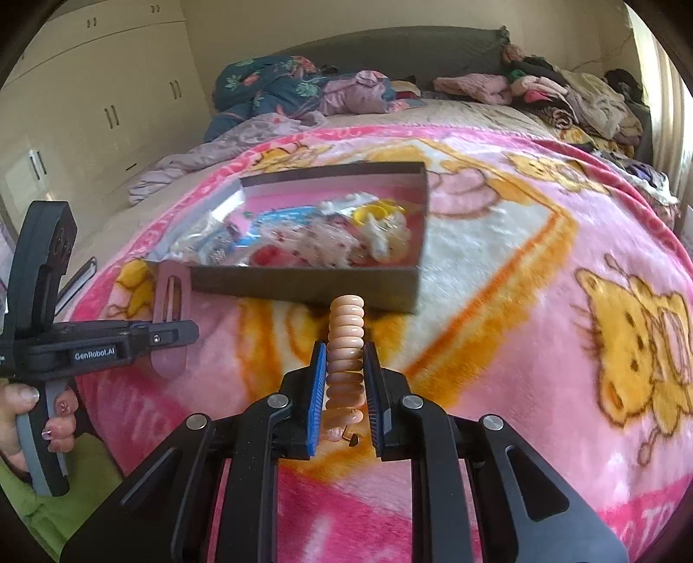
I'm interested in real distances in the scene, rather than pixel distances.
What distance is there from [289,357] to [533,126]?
1081mm

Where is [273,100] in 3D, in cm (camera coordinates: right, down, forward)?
(-34.4, -90.7, 105.0)

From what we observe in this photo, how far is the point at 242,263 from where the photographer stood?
0.23m

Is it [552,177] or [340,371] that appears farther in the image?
[552,177]

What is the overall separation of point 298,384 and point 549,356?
160 millimetres

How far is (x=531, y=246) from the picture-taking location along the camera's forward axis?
0.21 meters

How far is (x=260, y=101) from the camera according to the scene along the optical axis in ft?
3.43

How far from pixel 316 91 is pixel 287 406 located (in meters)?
1.41

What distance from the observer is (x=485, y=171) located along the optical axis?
0.35 metres

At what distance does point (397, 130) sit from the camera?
61.7 cm

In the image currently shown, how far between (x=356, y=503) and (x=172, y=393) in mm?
164

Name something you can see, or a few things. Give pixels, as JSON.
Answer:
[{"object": "peach spiral hair tie", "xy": [344, 347]}]

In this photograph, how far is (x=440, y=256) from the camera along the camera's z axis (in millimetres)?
227

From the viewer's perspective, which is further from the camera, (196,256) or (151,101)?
(151,101)

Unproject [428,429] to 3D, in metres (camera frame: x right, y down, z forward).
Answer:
(0.023, 0.039, 0.061)

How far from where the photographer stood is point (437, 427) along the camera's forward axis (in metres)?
0.06

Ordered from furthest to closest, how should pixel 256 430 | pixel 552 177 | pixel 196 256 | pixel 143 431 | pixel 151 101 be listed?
pixel 151 101
pixel 552 177
pixel 196 256
pixel 143 431
pixel 256 430

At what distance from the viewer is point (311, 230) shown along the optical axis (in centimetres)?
21.6
